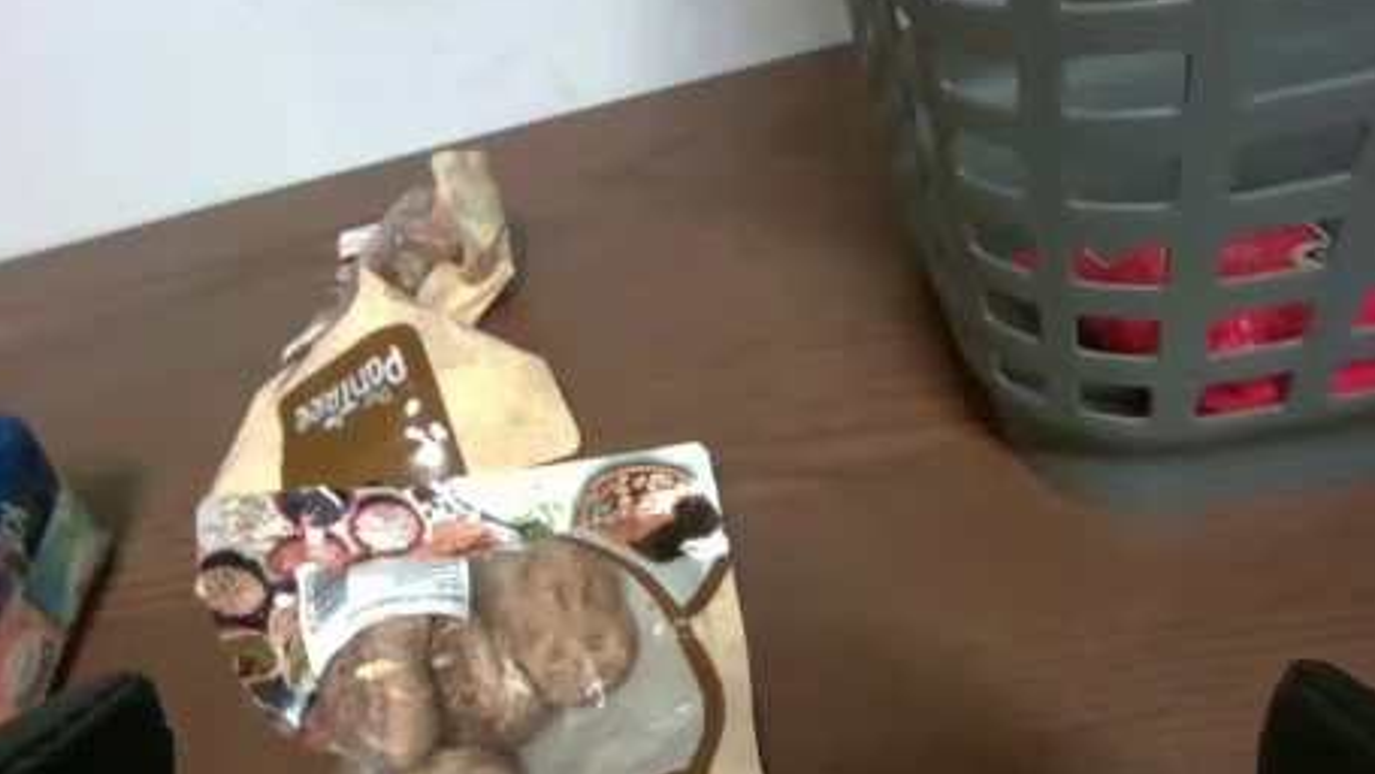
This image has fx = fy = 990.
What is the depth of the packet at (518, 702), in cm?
26.6
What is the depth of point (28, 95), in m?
0.607
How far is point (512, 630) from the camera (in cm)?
26.3
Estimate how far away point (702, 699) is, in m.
0.267
